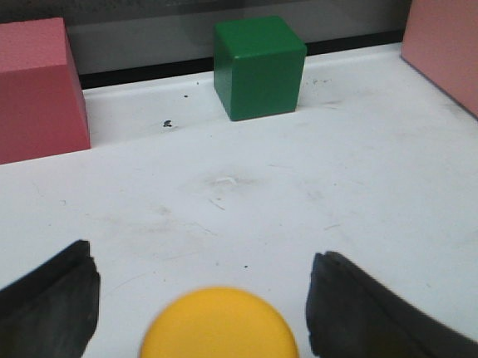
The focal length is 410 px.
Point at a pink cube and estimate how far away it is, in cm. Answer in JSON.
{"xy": [11, 75], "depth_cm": 21.6}
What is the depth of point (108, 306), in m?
0.19
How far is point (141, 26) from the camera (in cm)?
29.4
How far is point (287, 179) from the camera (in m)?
0.24
